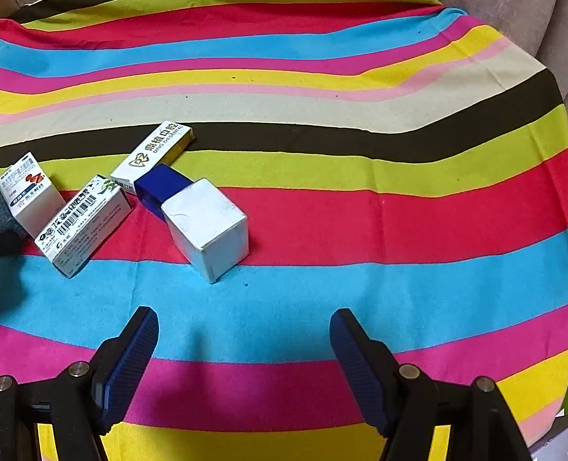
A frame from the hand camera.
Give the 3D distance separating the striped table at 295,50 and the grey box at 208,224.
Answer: About 34.3 cm apart.
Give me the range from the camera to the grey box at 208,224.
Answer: The depth is 14.7 cm.
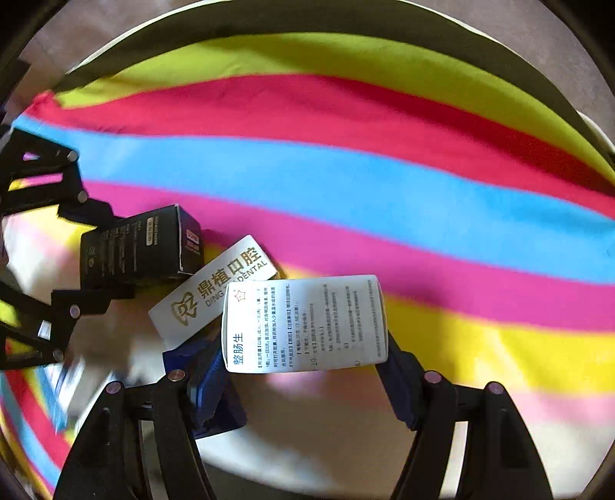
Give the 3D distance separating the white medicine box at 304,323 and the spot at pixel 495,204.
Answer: About 15.9 cm apart.
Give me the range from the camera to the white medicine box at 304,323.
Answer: The depth is 9.5 cm.
